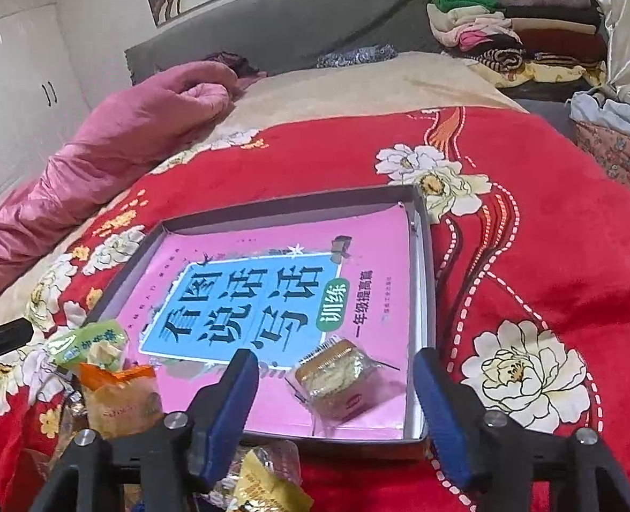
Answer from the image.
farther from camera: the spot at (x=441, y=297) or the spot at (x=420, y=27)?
spot at (x=420, y=27)
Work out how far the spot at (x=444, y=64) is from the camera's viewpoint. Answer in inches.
40
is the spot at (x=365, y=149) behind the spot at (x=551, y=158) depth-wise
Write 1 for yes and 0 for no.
1
